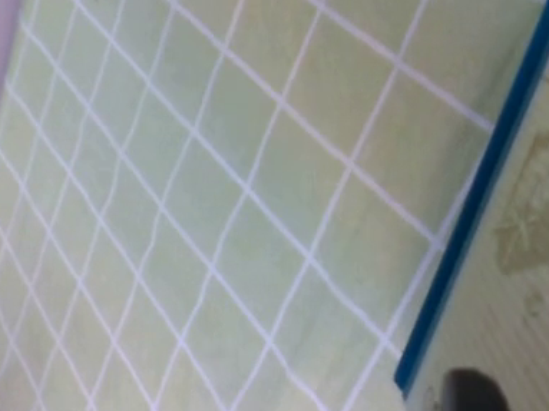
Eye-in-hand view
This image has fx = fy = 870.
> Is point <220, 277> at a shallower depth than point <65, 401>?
Yes
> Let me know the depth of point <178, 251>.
14.9 in
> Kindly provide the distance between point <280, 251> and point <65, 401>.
7.6 in
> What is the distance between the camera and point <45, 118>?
19.6 in
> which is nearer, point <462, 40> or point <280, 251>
Point <462, 40>
